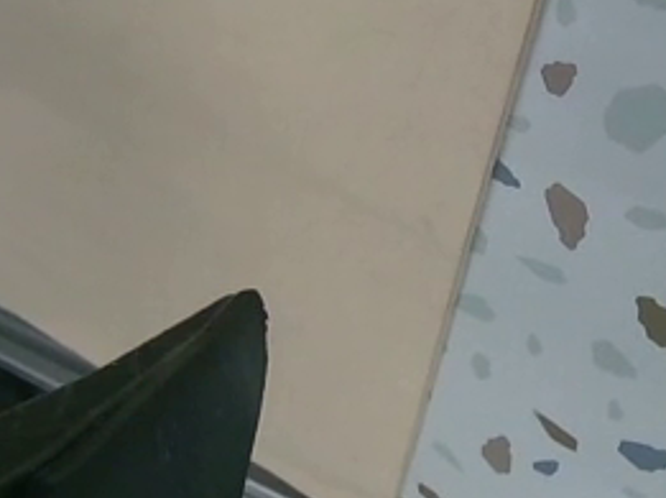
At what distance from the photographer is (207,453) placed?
12.7cm

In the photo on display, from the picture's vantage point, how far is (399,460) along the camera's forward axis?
0.385 m

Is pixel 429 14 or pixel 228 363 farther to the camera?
pixel 429 14

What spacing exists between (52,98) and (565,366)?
0.201 meters

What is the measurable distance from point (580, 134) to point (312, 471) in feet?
0.758

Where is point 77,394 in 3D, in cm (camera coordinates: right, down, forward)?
(-2.5, 1.5, 10.9)

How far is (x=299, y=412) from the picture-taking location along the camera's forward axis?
15.94 inches

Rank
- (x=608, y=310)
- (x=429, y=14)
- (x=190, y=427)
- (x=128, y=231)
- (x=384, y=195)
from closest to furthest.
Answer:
1. (x=190, y=427)
2. (x=429, y=14)
3. (x=608, y=310)
4. (x=384, y=195)
5. (x=128, y=231)

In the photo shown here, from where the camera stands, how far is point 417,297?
0.319 m

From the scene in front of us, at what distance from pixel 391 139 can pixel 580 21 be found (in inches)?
2.90

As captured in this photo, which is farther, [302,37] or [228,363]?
[302,37]

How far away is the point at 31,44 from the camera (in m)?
0.358

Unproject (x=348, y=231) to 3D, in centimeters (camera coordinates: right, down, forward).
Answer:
(0.6, -0.6, 31.7)

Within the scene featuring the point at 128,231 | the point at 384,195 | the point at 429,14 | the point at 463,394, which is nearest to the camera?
the point at 429,14

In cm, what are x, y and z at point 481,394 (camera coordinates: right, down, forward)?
(4.9, 4.8, 33.3)

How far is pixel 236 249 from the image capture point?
14.19 inches

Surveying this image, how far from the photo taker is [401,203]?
29.6 cm

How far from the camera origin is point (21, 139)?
1.314 ft

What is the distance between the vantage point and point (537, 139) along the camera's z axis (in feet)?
0.830

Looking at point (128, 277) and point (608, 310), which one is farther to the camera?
point (128, 277)

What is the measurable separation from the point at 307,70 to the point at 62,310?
0.230 meters

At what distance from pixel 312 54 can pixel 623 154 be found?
9.2 centimetres

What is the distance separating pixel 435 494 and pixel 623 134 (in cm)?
19.6
